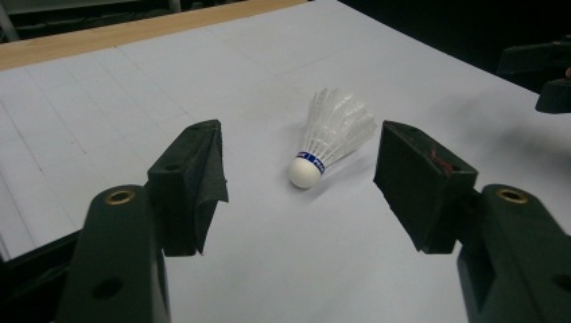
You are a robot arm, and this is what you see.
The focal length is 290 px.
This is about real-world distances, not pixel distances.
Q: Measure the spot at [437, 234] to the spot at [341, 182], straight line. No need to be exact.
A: Roughly 17 cm.
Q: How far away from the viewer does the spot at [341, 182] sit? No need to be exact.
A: Roughly 25 cm.
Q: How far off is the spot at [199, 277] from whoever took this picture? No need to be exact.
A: Roughly 18 cm.
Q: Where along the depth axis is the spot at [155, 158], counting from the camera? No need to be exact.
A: Roughly 24 cm.
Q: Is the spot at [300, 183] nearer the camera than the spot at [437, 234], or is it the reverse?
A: The spot at [437, 234].
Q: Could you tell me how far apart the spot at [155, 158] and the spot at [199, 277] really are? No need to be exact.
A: Roughly 11 cm.
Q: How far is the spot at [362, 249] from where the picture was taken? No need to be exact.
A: Roughly 21 cm.
